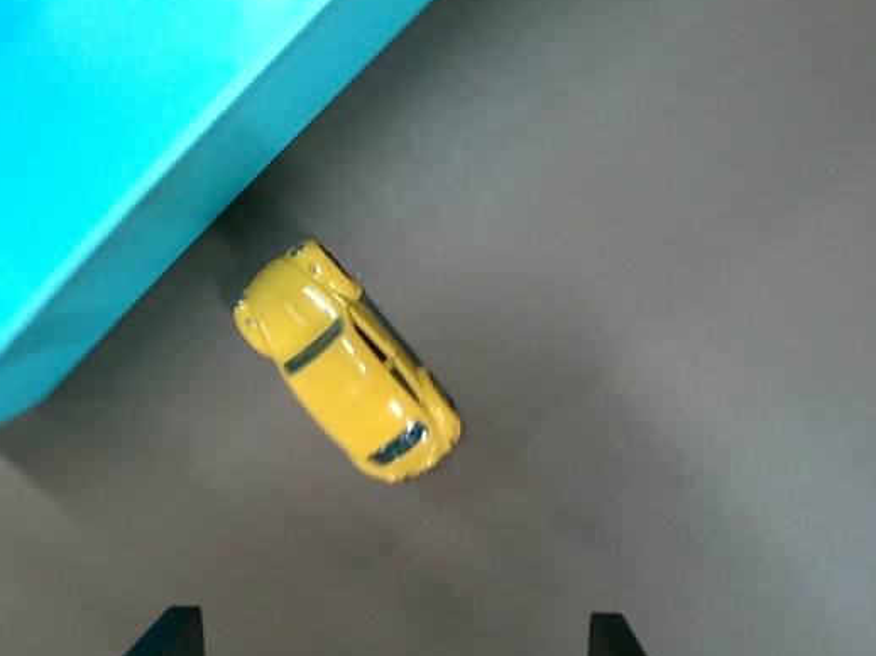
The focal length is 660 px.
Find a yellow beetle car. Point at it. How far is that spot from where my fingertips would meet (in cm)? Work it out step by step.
Where the fingertips would meet: at (397, 648), depth ≈ 16.4 cm
Yellow beetle car: at (303, 313), depth ≈ 25.7 cm
Ahead = object depth - fingertip depth = 25.7 - 16.4 = 9.3 cm
Right of the fingertips ≈ -4.3 cm
Down from the fingertips ≈ -9.7 cm
Total distance = √(ahead² + right² + down²) = √(9.3² + (-4.3)² + (-9.7)²) = 14.1 cm
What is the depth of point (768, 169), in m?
0.258
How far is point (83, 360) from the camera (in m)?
0.288
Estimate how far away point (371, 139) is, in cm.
26.1
